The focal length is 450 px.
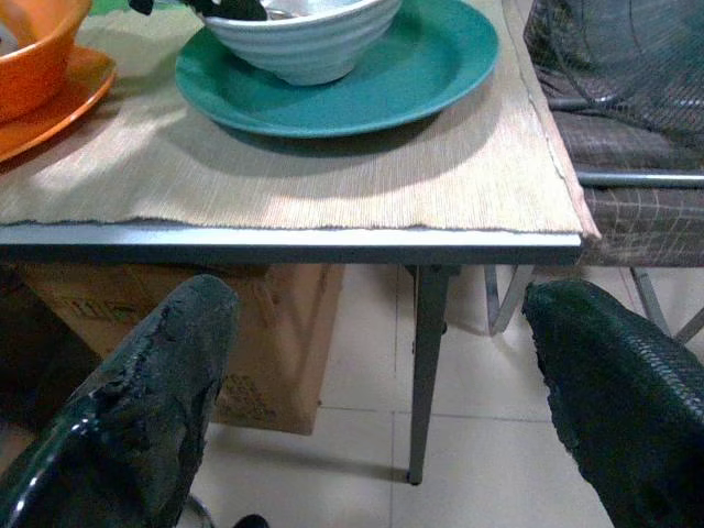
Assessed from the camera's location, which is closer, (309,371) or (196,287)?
(196,287)

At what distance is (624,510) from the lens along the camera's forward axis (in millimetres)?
69

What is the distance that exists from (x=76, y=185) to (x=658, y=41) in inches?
26.58

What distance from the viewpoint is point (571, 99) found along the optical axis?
0.762 metres

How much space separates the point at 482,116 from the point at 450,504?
27.76 inches

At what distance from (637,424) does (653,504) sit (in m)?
0.011

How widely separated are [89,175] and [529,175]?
273mm

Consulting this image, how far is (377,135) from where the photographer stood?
11.50 inches

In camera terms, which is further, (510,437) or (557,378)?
(510,437)

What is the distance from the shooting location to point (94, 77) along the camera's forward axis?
35.1cm

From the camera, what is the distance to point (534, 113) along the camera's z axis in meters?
0.304

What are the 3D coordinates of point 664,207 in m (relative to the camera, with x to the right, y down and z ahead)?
(0.452, -0.076, 0.639)

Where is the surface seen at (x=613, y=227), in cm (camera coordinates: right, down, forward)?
(39.3, -4.9, 66.4)

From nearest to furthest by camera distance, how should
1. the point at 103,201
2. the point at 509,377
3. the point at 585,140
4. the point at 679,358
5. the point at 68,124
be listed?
the point at 679,358
the point at 103,201
the point at 68,124
the point at 585,140
the point at 509,377

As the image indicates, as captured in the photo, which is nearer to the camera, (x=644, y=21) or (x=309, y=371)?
(x=644, y=21)

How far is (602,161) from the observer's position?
0.689 metres

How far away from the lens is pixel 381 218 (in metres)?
0.244

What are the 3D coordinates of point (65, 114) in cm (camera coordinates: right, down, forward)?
(-20.0, -10.2, 31.4)

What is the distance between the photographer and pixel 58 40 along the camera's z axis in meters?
0.306

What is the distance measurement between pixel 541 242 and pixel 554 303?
0.155 meters

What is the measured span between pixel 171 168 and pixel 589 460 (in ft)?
0.905

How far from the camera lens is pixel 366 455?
0.822m

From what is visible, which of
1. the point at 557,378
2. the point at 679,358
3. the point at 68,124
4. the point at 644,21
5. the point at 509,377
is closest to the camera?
the point at 679,358
